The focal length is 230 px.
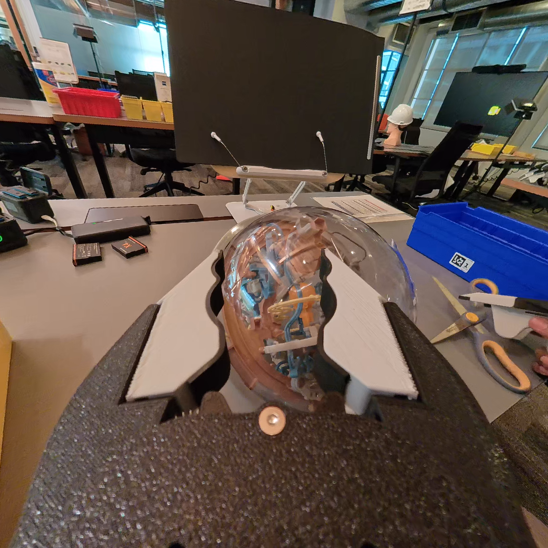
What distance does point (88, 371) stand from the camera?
0.26m

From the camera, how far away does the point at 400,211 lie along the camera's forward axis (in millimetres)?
827

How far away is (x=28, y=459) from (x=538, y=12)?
8.04 metres

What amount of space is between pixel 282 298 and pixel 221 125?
1.534ft

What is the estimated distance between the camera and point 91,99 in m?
1.26

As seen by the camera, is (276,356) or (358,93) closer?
(276,356)

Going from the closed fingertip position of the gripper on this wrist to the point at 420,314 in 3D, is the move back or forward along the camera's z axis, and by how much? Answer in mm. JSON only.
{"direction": "forward", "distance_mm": 252}

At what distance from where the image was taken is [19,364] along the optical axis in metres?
0.26

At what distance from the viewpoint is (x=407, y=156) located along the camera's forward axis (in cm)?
221.5

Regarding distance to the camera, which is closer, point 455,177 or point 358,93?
point 358,93

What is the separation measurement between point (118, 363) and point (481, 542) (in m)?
0.09

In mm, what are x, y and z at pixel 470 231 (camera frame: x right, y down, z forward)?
(405, -88, 475)

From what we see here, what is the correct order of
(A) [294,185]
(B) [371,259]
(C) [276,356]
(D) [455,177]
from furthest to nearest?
1. (D) [455,177]
2. (A) [294,185]
3. (B) [371,259]
4. (C) [276,356]

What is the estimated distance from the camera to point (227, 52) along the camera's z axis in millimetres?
447

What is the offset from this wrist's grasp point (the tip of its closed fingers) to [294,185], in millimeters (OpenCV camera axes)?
(296, -1248, 3134)

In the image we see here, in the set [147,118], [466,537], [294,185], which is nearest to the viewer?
[466,537]

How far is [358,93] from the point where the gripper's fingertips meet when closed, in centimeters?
58.6

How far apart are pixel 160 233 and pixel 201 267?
0.46 meters

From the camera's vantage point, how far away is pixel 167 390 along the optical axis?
0.06m

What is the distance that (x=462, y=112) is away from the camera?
4.92 m

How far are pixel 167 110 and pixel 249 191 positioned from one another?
143.0 cm

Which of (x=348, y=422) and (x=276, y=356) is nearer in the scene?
(x=348, y=422)

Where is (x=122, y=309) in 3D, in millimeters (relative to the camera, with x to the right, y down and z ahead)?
(-220, 51, 333)

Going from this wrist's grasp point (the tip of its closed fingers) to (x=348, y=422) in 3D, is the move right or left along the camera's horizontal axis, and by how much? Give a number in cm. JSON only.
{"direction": "right", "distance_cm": 1.7}

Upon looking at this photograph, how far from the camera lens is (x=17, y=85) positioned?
157.0 centimetres

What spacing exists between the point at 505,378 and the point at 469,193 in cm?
418.4

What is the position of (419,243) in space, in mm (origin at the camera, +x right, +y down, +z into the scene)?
(369, -78, 582)
